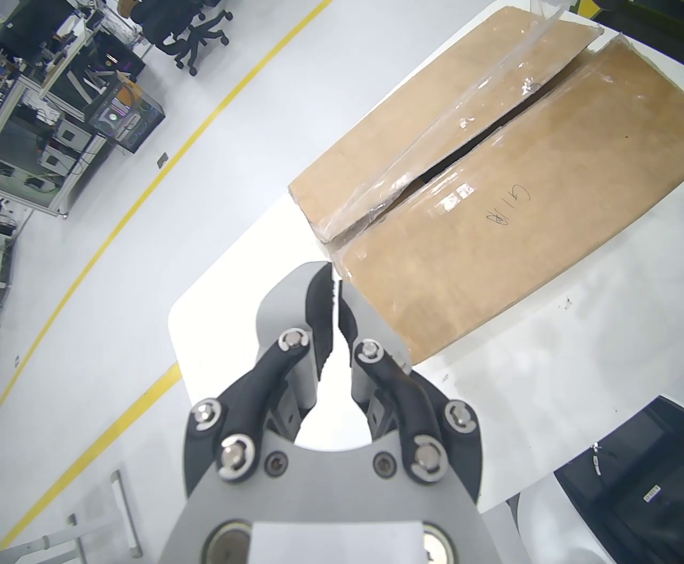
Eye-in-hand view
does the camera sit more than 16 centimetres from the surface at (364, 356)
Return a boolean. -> False
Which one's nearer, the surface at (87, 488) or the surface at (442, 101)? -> surface at (442, 101)
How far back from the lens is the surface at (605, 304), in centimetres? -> 28.4
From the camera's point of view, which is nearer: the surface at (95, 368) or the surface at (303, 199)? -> surface at (303, 199)
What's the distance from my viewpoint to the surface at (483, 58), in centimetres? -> 24.0
